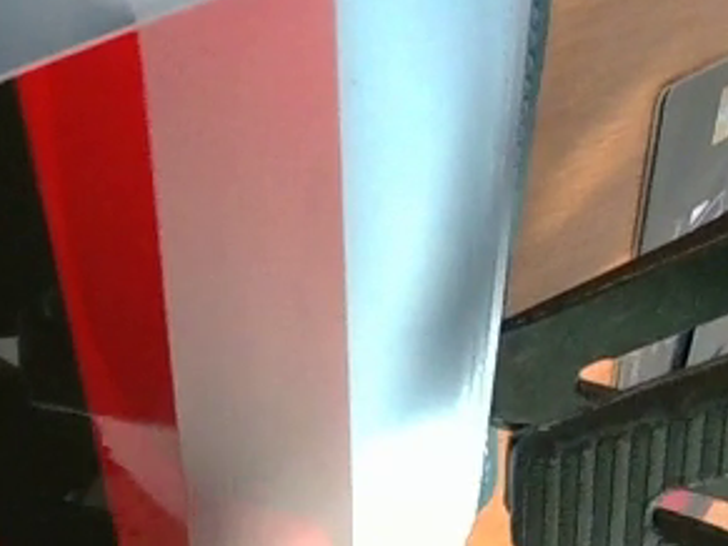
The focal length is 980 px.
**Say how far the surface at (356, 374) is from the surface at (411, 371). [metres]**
0.013 m

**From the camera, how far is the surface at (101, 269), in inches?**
3.1 in

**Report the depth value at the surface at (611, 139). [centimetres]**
17.1 cm

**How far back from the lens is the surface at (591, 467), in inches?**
4.3 in

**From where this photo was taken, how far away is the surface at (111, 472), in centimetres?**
8.0 cm

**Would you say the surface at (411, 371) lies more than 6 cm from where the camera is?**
yes

